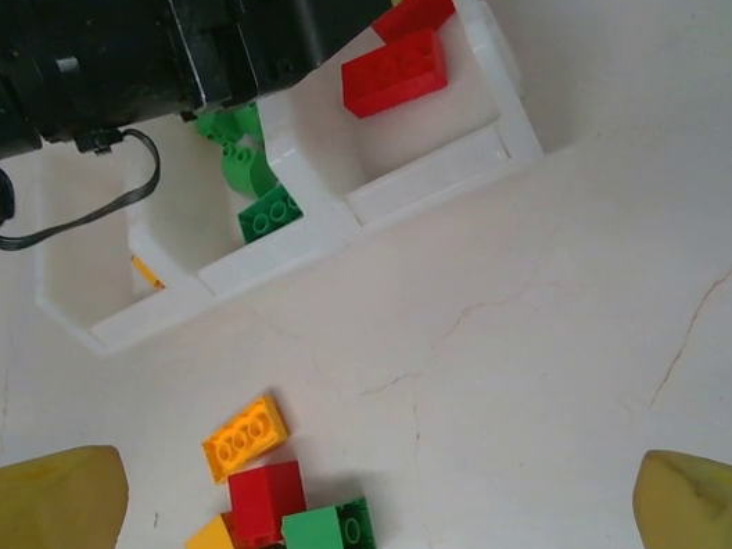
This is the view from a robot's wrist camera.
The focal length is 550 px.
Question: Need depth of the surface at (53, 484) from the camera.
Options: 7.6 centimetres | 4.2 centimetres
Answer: 7.6 centimetres

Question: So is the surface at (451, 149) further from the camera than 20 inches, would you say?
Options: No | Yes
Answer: No

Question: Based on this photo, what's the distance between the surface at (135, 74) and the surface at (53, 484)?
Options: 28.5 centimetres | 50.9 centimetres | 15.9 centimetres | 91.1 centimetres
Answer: 15.9 centimetres

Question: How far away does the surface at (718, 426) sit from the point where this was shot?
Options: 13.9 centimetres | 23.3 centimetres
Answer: 23.3 centimetres

